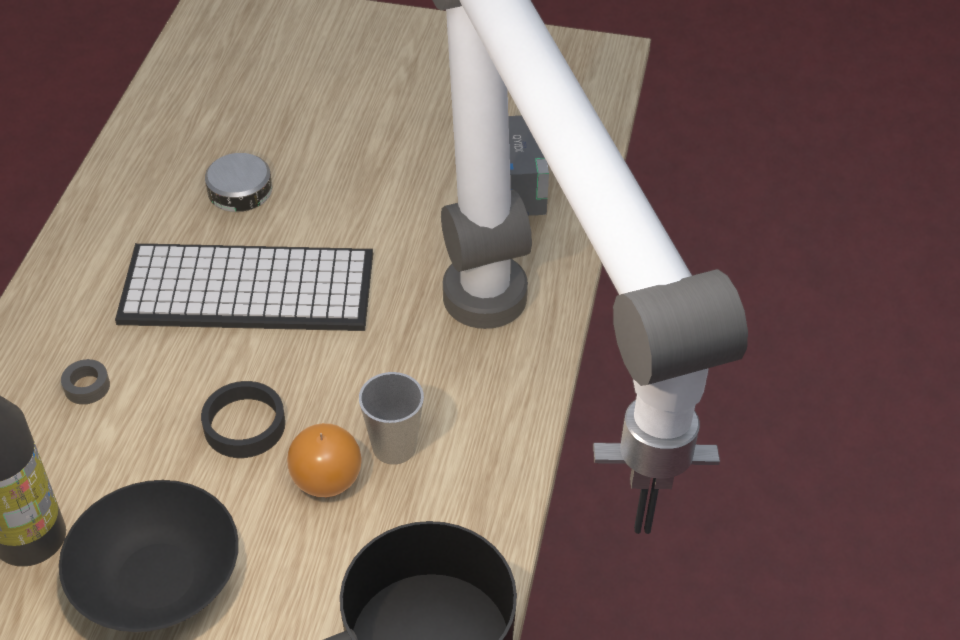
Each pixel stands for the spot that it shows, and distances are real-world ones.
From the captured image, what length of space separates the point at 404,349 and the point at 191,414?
26.0 centimetres

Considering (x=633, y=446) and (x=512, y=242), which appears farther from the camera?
(x=512, y=242)

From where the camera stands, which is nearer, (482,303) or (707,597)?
(482,303)

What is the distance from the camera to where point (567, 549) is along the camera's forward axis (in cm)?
261.2

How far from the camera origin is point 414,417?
151.0 cm

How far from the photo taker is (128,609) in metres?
1.440

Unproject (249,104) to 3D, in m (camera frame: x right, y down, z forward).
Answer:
(-0.325, -0.303, 1.985)

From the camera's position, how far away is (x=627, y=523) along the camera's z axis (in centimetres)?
265.2

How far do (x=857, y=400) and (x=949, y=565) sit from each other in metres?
0.400

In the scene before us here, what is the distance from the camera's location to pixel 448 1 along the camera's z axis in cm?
141.0

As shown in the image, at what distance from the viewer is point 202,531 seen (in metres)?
1.491

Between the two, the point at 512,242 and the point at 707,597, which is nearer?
the point at 512,242

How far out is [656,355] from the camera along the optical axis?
3.698 ft

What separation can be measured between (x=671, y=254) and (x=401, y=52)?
98.4cm

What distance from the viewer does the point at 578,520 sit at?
265.5 centimetres

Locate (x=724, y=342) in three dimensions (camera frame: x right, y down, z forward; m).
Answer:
(0.198, 0.018, 1.144)

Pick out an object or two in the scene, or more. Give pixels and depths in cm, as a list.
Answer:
- bowl (148, 556): 148.4 cm

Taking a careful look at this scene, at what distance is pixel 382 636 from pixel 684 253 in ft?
6.080
